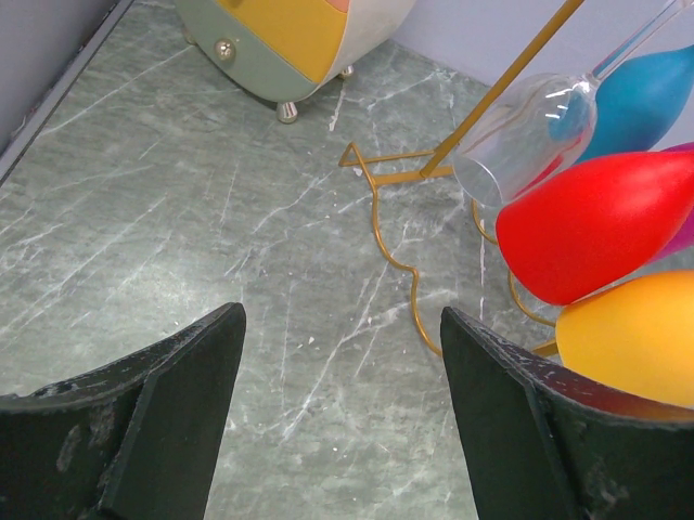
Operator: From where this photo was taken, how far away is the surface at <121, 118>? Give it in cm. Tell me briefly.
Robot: Looking through the camera, the surface at <121, 118> is about 44.5 centimeters away.
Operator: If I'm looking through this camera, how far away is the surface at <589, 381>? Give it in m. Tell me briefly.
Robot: The distance from the camera to the surface at <589, 381> is 0.086 meters.
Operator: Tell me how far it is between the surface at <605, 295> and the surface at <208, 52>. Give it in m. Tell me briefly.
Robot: A string stretched from the surface at <605, 295> to the surface at <208, 52> would measure 0.467 meters.
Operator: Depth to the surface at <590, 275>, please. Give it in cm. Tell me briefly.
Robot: The estimated depth of the surface at <590, 275> from the camera is 25.5 centimeters.
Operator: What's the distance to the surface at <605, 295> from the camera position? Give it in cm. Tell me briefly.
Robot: Looking through the camera, the surface at <605, 295> is about 25.9 centimeters away.
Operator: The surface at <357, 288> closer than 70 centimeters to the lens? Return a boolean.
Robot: true
